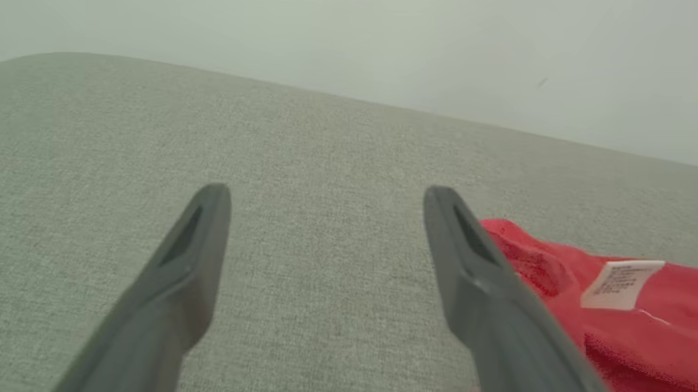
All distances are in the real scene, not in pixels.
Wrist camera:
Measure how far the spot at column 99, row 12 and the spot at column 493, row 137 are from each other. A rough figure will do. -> 51 cm
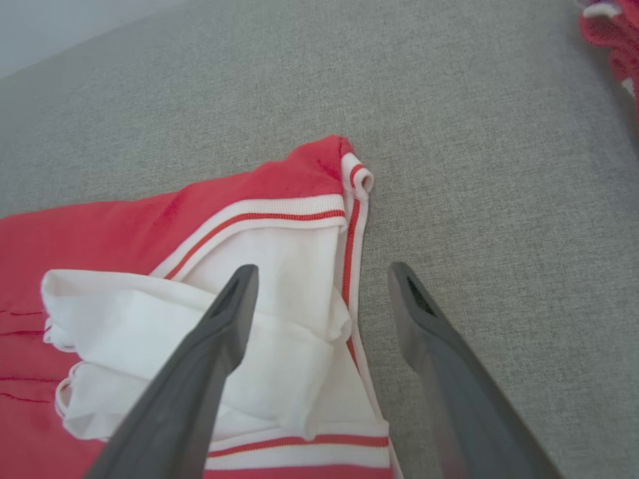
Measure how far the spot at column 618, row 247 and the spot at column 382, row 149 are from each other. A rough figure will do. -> 12 cm
